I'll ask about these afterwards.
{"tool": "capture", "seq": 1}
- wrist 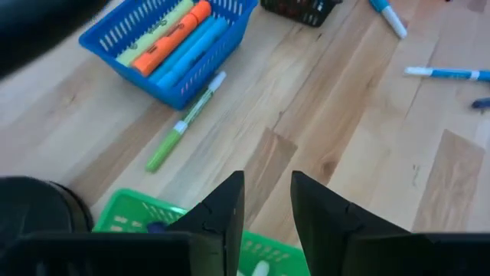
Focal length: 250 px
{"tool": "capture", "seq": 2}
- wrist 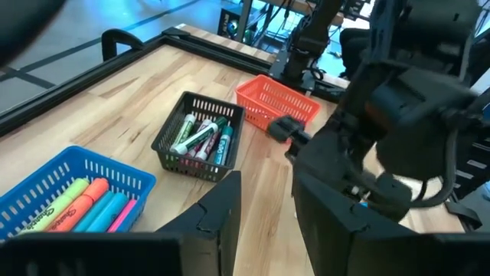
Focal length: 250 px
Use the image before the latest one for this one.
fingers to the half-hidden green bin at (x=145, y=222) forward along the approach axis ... 8 cm
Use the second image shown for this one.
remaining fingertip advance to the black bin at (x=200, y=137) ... 27 cm
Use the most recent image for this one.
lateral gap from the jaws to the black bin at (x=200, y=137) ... 8 cm to the left
